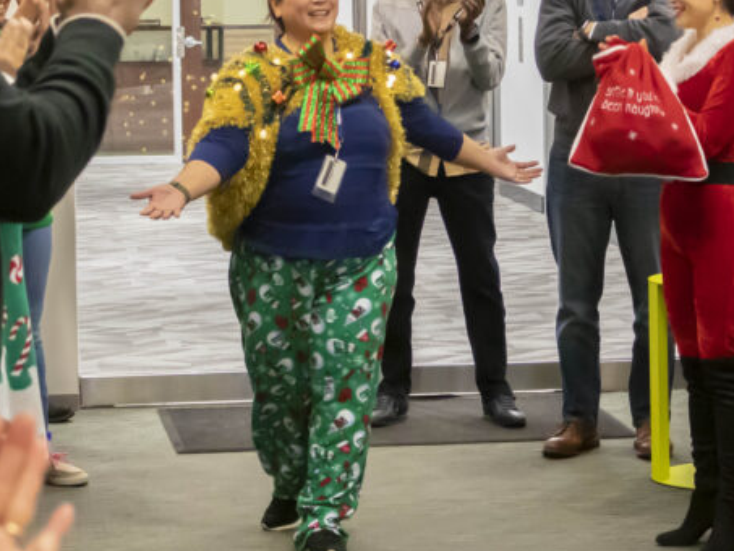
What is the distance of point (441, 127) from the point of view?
17.8ft

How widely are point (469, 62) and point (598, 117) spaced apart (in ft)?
5.70

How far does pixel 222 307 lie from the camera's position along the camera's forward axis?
24.5 ft

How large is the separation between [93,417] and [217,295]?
2.37 feet

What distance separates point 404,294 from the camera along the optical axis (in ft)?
22.8

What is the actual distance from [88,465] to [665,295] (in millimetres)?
2283

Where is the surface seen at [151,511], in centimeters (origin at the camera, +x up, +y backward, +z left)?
(-72, -571, 66)

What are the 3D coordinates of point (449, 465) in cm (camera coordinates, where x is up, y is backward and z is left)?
(-64, -625, -28)

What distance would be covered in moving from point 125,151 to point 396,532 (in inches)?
101

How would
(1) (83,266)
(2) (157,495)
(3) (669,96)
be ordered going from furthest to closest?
(1) (83,266), (2) (157,495), (3) (669,96)

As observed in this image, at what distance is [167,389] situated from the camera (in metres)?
7.27

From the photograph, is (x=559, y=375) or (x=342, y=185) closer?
(x=342, y=185)

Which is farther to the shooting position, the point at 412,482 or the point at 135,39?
the point at 135,39

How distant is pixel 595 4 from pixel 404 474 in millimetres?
1736

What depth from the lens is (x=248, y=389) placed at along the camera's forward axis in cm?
729

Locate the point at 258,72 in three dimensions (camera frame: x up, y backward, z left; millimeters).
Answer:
(557, -5052, 297)

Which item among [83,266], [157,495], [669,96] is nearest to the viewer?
[669,96]

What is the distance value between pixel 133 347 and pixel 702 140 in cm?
330

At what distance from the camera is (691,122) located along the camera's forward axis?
15.7ft

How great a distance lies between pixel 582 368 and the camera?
20.6 feet

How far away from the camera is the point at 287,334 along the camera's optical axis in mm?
5051

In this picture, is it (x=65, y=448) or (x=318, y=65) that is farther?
(x=65, y=448)

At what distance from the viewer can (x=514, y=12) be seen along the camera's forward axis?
7461 millimetres
